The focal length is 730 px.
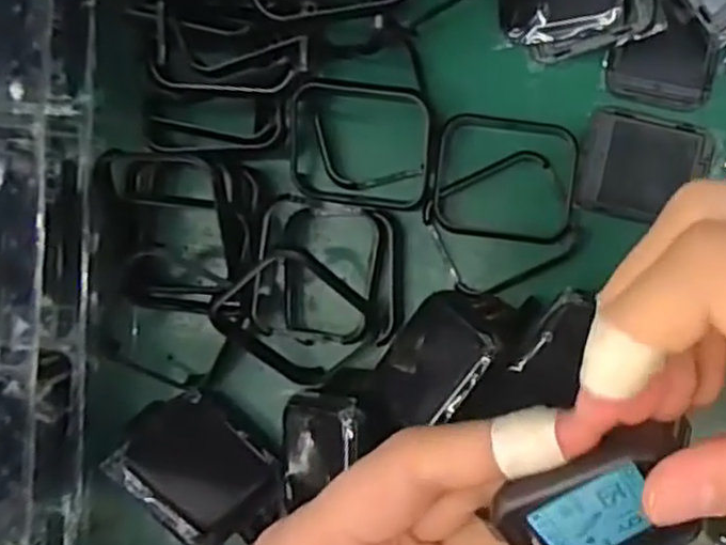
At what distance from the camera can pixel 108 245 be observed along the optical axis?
250 millimetres

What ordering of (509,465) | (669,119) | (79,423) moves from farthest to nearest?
(79,423) > (669,119) > (509,465)

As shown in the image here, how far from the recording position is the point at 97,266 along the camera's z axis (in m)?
0.248

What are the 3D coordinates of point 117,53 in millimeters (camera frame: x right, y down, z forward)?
(-71, -66, 250)

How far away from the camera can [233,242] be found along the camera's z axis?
0.776 feet

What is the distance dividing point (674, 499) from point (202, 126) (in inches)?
7.55

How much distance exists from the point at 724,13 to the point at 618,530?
0.502ft

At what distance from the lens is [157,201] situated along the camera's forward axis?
259 millimetres

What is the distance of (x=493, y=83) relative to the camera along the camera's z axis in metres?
0.230

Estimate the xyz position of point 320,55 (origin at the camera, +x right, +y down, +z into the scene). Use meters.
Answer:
(-0.011, -0.069, 0.249)

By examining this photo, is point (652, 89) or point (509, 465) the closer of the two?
point (509, 465)

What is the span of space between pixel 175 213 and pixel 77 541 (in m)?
0.110

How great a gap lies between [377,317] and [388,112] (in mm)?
69

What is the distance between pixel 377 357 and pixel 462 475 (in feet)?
0.263

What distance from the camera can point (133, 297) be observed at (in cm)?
25.7

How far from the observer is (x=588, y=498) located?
15.1cm

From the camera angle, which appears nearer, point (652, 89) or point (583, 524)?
point (583, 524)

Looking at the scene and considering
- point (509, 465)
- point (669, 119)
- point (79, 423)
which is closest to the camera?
point (509, 465)

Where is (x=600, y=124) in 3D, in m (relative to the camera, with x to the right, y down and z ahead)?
(0.075, -0.047, 0.223)

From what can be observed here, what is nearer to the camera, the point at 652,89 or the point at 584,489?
the point at 584,489

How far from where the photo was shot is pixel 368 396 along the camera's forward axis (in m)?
0.232

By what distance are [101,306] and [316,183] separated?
77 mm

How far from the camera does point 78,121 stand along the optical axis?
9.60 inches
